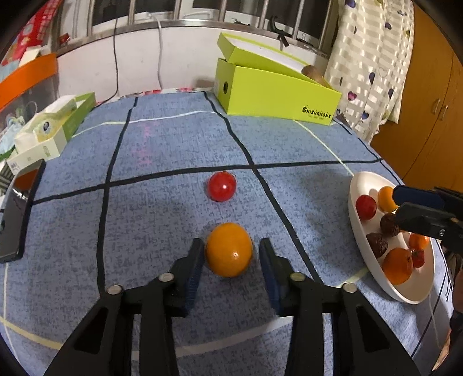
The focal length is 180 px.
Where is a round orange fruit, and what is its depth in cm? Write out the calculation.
Pixel: (229, 247)
Endpoints: (205, 249), (252, 249)
Apparent span = 252 - 205 = 47 px
Physical span: about 2.9 cm
Distance from the camera = focal length * physical span / apparent span = 180 * 2.9 / 47 = 11.1 cm
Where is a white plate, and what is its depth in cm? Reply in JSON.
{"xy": [365, 183], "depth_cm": 19.8}
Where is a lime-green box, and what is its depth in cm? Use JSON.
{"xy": [259, 80], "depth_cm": 26.0}
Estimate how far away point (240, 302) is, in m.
0.105
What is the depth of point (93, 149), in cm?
18.7
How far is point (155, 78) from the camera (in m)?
0.429
